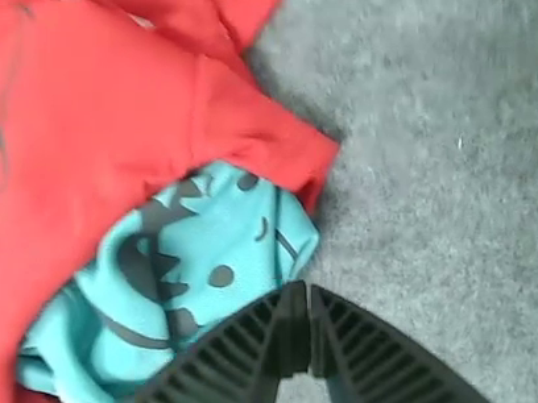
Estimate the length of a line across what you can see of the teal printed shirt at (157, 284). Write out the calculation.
Physical size ≈ 12.5 cm
Endpoints: (21, 382), (287, 192)
Size in pixels = √((287 − 21)² + (382 − 192)²) = 327 px
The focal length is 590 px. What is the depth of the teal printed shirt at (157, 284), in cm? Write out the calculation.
Distance from the camera = focal length × physical size ÷ size in pixels = 590 × 12.5 ÷ 327 = 22.6 cm
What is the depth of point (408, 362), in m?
0.103
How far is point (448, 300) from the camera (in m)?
0.267
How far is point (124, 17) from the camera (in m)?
0.244
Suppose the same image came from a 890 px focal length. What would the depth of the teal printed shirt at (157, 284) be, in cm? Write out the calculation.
Distance from the camera = focal length × physical size ÷ size in pixels = 890 × 12.5 ÷ 327 = 34.0 cm
